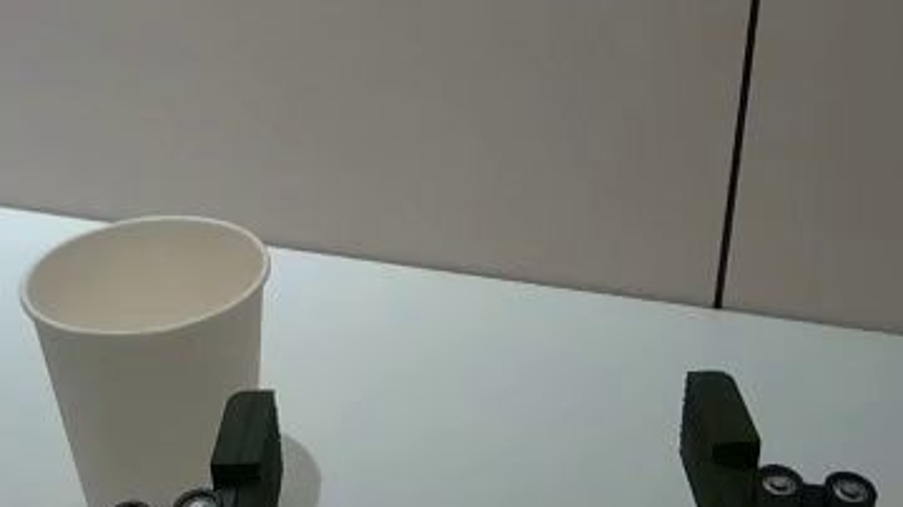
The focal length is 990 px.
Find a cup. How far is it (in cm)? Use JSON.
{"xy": [141, 307], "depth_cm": 40.4}
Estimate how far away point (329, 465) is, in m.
0.434
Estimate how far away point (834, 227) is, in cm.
52.1
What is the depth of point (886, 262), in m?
0.519
